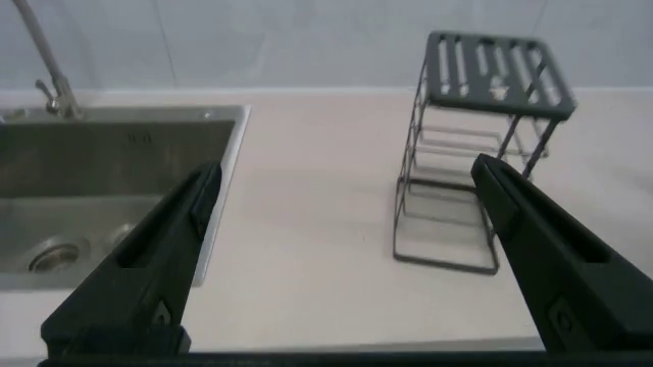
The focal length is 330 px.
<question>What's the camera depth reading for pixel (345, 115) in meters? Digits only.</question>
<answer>0.662</answer>
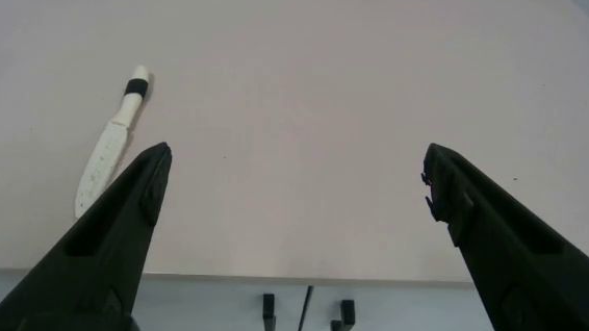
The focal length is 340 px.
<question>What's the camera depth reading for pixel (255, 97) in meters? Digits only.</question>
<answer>0.357</answer>
